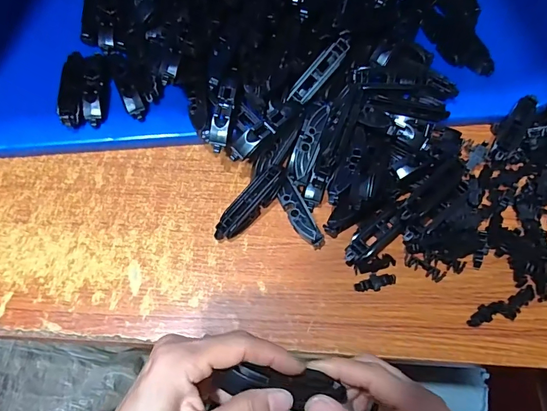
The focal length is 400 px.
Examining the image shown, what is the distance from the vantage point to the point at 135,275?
332 millimetres

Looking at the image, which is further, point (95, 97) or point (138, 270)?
point (95, 97)

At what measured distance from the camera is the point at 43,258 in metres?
0.34

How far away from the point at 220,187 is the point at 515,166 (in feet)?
0.94

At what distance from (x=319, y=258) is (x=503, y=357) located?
0.16 meters

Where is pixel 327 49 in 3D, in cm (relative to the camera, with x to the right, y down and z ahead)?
(4.9, -14.3, 36.5)

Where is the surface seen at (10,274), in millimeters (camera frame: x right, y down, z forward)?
(-216, 56, 327)

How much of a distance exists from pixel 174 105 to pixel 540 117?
364mm

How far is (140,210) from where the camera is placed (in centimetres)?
35.8

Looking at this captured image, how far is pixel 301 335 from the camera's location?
1.036 ft

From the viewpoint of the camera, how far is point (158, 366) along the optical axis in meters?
0.20

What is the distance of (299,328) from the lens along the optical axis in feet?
1.04

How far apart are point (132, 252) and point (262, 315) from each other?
0.404 ft

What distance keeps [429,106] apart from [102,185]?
31.4 centimetres

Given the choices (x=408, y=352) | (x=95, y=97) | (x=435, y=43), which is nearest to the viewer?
(x=408, y=352)

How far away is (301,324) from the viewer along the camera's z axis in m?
0.32

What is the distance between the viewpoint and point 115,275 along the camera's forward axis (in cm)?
33.0

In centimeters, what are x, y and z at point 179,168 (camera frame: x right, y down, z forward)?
(-8.9, -3.5, 38.0)

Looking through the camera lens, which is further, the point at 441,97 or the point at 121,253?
the point at 441,97

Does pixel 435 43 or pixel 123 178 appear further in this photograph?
pixel 435 43

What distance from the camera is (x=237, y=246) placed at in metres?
0.35

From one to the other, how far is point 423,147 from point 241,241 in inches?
7.29

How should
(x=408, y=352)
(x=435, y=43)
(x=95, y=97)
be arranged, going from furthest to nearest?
(x=435, y=43) → (x=95, y=97) → (x=408, y=352)
